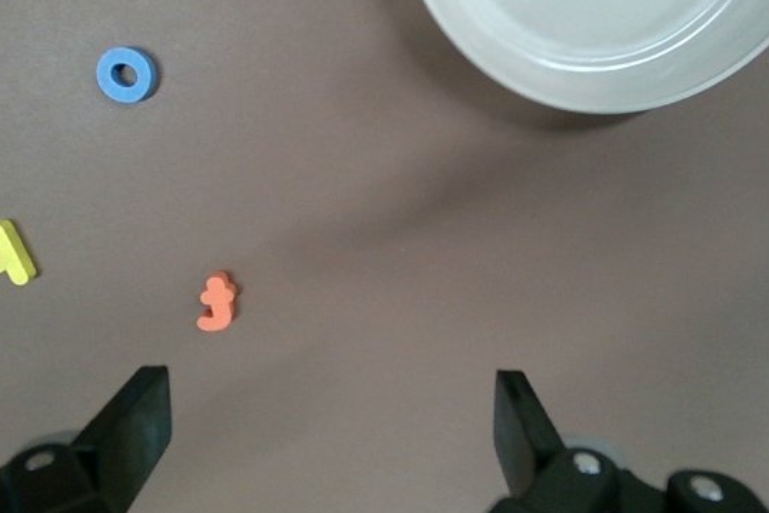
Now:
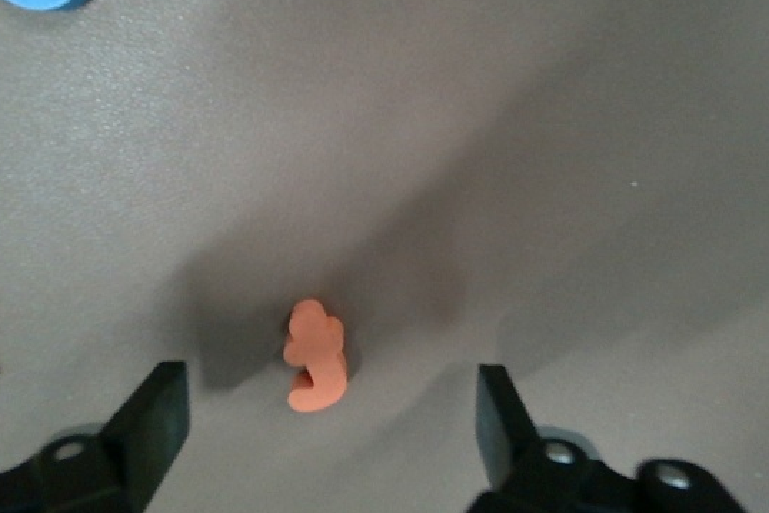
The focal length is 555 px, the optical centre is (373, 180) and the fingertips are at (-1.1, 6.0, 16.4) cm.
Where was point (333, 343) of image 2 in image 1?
[228, 296]
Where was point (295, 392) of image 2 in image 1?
[202, 318]
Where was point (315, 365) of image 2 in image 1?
[216, 306]
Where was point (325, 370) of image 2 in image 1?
[220, 310]
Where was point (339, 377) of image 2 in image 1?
[228, 314]
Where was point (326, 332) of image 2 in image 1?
[226, 289]
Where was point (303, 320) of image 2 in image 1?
[214, 281]
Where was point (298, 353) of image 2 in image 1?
[208, 298]
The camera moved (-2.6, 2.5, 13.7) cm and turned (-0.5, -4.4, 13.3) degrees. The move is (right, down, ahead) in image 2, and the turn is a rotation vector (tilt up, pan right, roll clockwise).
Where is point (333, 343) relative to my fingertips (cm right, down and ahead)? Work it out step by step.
Match in image 1: (228, 296)
Lens distortion: small
Without the rotation = (228, 296) rotated by (0.5, 4.4, -13.3) degrees = (302, 314)
Parallax in x = 302 - 333 = -31 px
Pixels from centre = 302 - 373 = -71 px
Depth = (focal length · move right - pixels from centre · move ahead) / parallax = (555 · (-2.6) - (-71) · 13.7) / (-31) = (-1443 - (-972.7)) / (-31) = -470.3 / (-31) = 15.2 cm
Right of the camera = (x - centre x) · depth / focal length = (333 - 373) · 15.2 / 555 = -1.1 cm
Down from the camera = (y - centre y) · depth / focal length = (343 - 180) · 15.2 / 555 = 4.5 cm
From the fingertips = (right, down, depth) - fingertips = (-1.1, 4.5, 15.2) - (-1.1, 6.0, 16.4) = (0.0, -1.5, -1.2) cm
Would the fingertips close on that exact spot? maybe
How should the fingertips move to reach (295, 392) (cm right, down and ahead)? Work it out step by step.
Match in image 1: (202, 318)
Lens distortion: small
Without the rotation = (202, 318) rotated by (0.5, 4.4, -13.3) degrees = (282, 340)
Parallax in y = 340 - 392 = -52 px
Pixels from centre = 340 - 180 = 160 px
Depth = (focal length · move down - pixels from centre · move ahead) / parallax = (555 · 2.5 - 160 · 13.7) / (-52) = (1387.5 - 2192) / (-52) = -804.5 / (-52) = 15.5 cm
Right of the camera = (x - centre x) · depth / focal length = (295 - 373) · 15.5 / 555 = -2.2 cm
Down from the camera = (y - centre y) · depth / focal length = (392 - 180) · 15.5 / 555 = 5.9 cm
From the fingertips = (right, down, depth) - fingertips = (-2.2, 5.9, 15.5) - (-1.1, 6.0, 16.4) = (-1.1, -0.1, -0.9) cm
Would the fingertips close on that exact spot? yes
